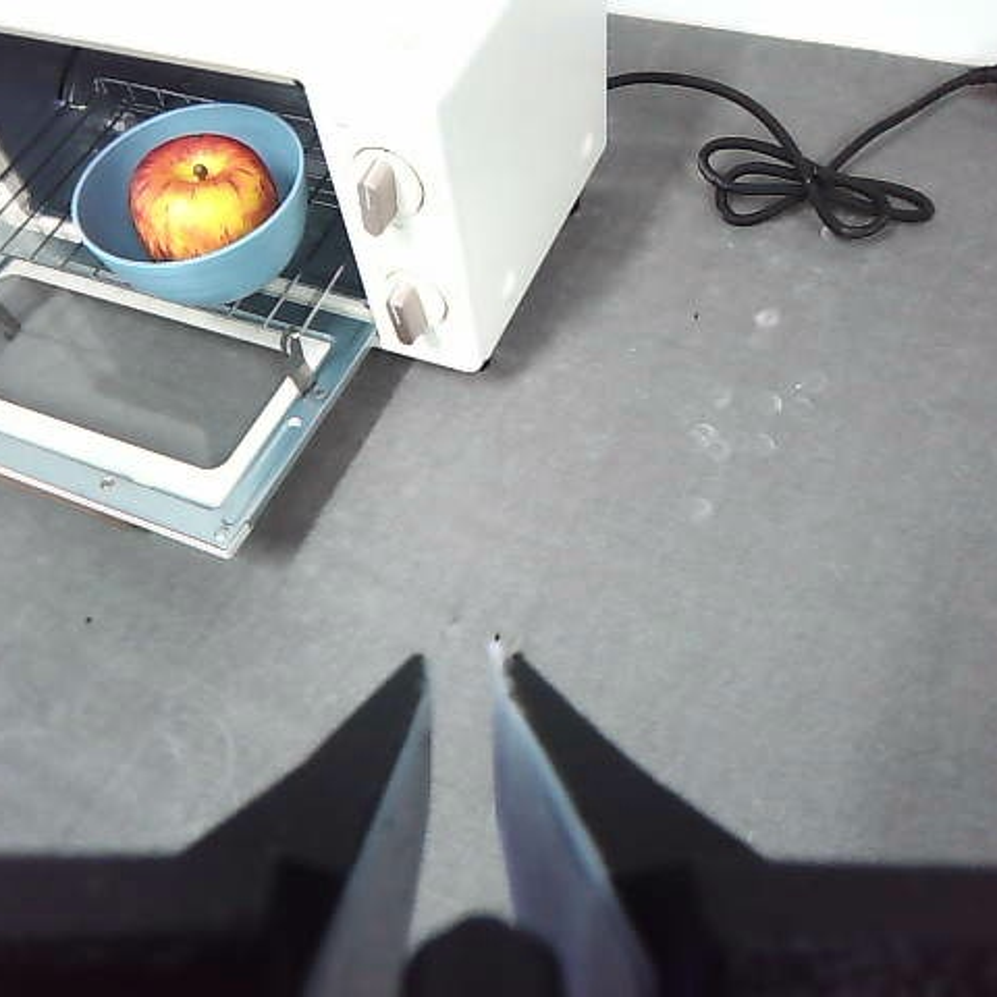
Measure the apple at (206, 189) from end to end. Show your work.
True size ≈ 6.8 cm
Opposite edges: (132, 215), (266, 170)
Apparent size = √((266 − 132)² + (215 − 170)²) = 141 px
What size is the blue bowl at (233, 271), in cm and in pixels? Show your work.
True size ≈ 12.1 cm
Opposite edges: (73, 204), (306, 204)
Apparent size = 306 − 73 = 233 px
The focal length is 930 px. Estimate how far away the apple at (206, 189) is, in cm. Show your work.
Depth = focal length × true size / apparent size = 930 × 6.8 / 141 = 44.9 cm
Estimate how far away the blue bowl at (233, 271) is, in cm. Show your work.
Depth = focal length × true size / apparent size = 930 × 12.1 / 233 = 48.3 cm
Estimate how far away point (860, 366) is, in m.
0.533
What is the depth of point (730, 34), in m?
0.713
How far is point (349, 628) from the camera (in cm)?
48.2
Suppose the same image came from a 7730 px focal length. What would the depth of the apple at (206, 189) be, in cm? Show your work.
Depth = focal length × true size / apparent size = 7730 × 6.8 / 141 = 372.8 cm
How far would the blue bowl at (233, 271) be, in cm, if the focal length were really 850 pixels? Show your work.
Depth = focal length × true size / apparent size = 850 × 12.1 / 233 = 44.1 cm
